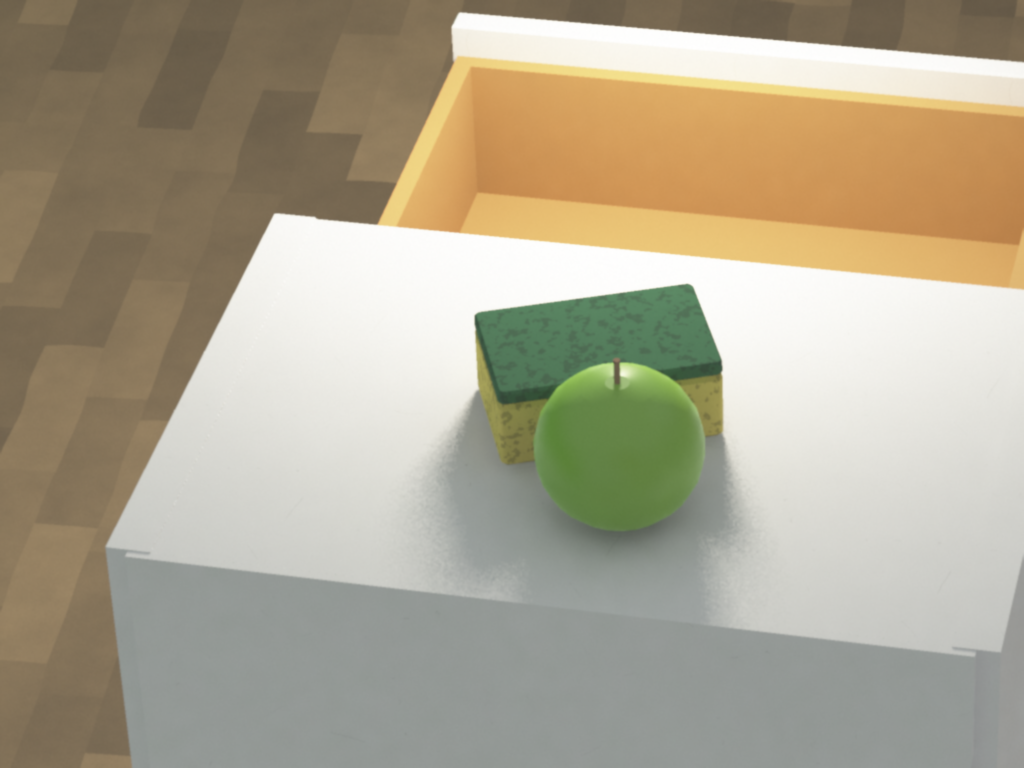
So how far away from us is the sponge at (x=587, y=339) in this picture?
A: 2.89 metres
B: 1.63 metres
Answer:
B
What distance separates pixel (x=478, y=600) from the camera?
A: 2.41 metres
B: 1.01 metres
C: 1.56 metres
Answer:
C
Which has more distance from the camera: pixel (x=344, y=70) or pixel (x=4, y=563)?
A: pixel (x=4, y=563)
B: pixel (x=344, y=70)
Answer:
B
